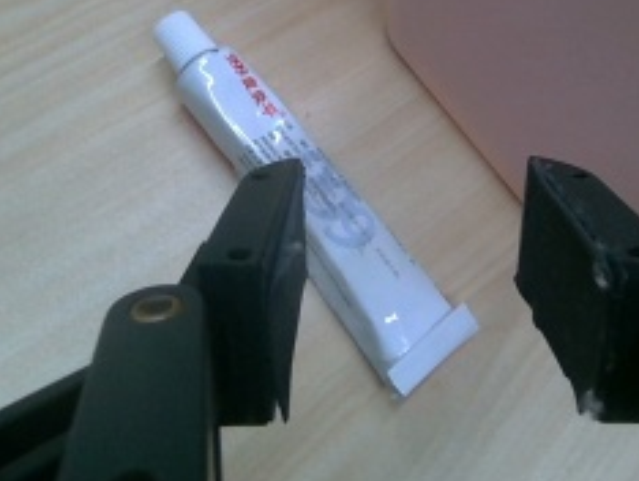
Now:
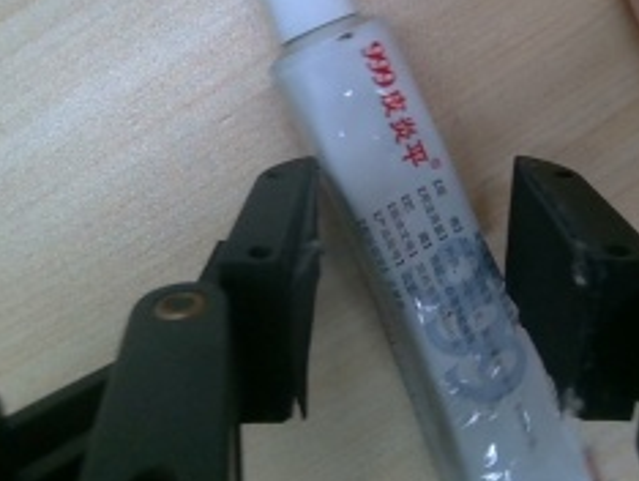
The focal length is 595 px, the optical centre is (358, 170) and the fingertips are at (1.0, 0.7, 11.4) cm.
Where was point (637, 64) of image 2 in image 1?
[406, 81]
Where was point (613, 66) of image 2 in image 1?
[392, 84]
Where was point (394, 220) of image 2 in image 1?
[266, 145]
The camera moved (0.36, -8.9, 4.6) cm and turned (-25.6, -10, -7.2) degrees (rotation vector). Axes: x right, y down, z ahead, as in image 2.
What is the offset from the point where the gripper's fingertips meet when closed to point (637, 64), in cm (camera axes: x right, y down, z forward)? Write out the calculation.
Same point in image 1: (406, 81)
Lens distortion: small
Corrected for the turn = (406, 81) rotated by (25.6, 10, 7.2) degrees = (568, -226)
Parallax in y = -226 − 64 = -290 px
Pixels from centre = -226 − 170 = -396 px
Depth = (focal length × move down − pixels from centre × move ahead) ÷ parallax = (595 × (-8.9) − (-396) × 4.6) ÷ (-290) = (-5295.5 − (-1821.6)) ÷ (-290) = -3473.9 ÷ (-290) = 12.0 cm
Right of the camera = (x − centre x) × depth ÷ focal length = (637 − 358) × 12.0 ÷ 595 = 5.6 cm
Down from the camera = (y − centre y) × depth ÷ focal length = (64 − 170) × 12.0 ÷ 595 = -2.1 cm
Offset = (right, down, depth) − fingertips = (5.6, -2.1, 12.0) − (1.0, 0.7, 11.4) = (4.6, -2.8, 0.6) cm
If I closed now, would that point be between the fingertips? no
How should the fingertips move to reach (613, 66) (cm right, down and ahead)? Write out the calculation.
Same point in image 1: (392, 84)
Lens distortion: small
Corrected for the turn = (392, 84) rotated by (25.6, 10, 7.2) degrees = (550, -223)
Parallax in y = -223 − 66 = -289 px
Pixels from centre = -223 − 170 = -393 px
Depth = (focal length × move down − pixels from centre × move ahead) ÷ parallax = (595 × (-8.9) − (-393) × 4.6) ÷ (-289) = (-5295.5 − (-1807.8)) ÷ (-289) = -3487.7 ÷ (-289) = 12.1 cm
Right of the camera = (x − centre x) × depth ÷ focal length = (613 − 358) × 12.1 ÷ 595 = 5.2 cm
Down from the camera = (y − centre y) × depth ÷ focal length = (66 − 170) × 12.1 ÷ 595 = -2.1 cm
Offset = (right, down, depth) − fingertips = (5.2, -2.1, 12.1) − (1.0, 0.7, 11.4) = (4.2, -2.8, 0.7) cm
If I closed now, would that point be between the fingertips? no
